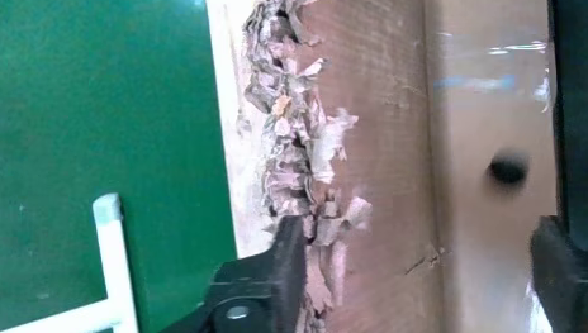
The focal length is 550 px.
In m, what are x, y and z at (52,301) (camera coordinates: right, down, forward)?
(-0.207, 0.119, 0.507)

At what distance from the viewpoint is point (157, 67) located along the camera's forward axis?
16.70 inches

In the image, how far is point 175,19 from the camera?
0.41 meters

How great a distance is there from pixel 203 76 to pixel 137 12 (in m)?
0.07

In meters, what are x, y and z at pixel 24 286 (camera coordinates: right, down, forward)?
(-0.236, 0.109, 0.524)

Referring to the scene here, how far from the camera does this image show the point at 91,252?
480 millimetres

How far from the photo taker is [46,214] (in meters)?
0.50

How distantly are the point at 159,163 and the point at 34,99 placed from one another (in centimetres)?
12.6

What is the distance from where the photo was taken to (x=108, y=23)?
1.440 feet

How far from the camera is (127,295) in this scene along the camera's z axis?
0.46 metres

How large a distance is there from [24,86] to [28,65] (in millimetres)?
18

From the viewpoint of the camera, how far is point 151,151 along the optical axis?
1.434ft

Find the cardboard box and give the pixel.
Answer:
(493, 231)

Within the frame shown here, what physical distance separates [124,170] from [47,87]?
93 mm

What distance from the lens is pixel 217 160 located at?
412mm
